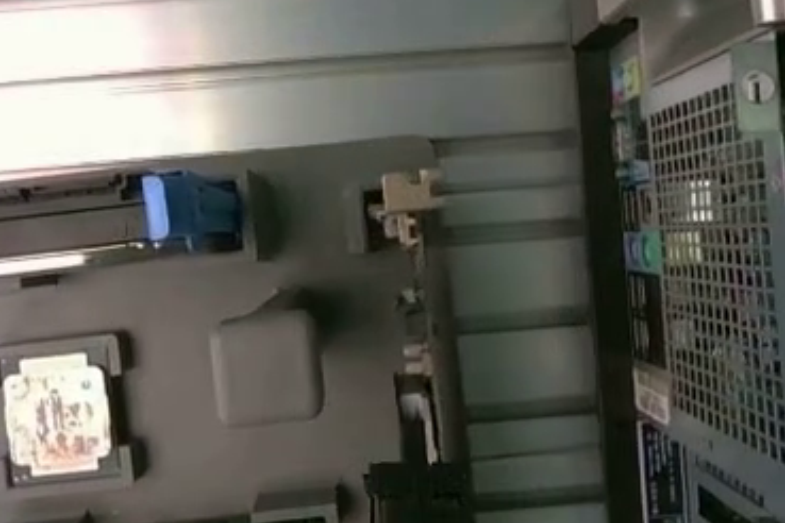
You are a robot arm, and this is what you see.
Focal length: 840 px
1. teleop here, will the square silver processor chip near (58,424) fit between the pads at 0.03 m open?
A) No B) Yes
A
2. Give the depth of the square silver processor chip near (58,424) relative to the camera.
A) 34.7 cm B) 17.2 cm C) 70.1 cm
A
